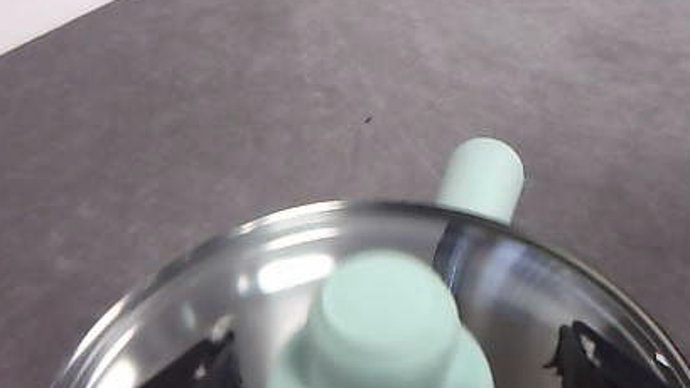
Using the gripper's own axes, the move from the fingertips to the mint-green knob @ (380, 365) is 0.005 metres to the left, 0.017 metres down and 0.020 metres forward.
